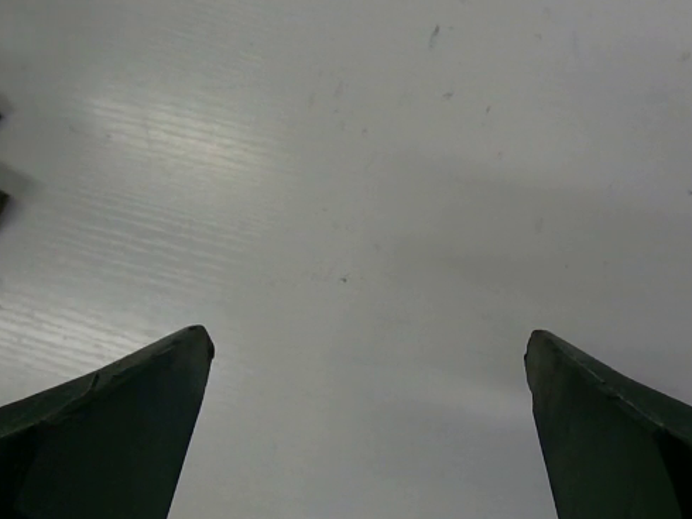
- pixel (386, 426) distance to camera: 10 inches
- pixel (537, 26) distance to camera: 10 inches
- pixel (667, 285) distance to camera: 10 inches
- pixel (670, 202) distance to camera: 10 inches
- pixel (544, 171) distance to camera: 10 inches
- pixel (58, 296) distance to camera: 10 inches
